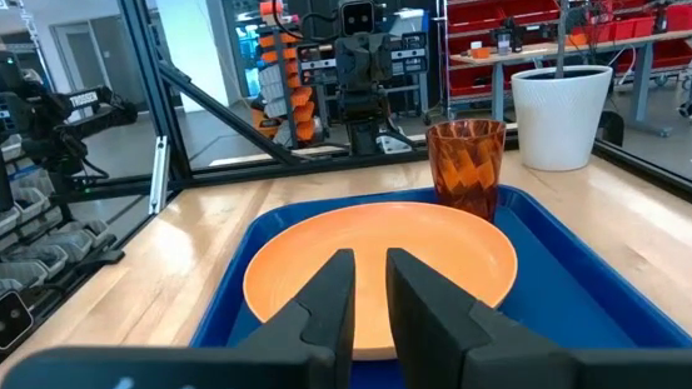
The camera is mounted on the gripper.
* **fingertip-to-plate at x=459, y=244 distance:** 32.4 cm
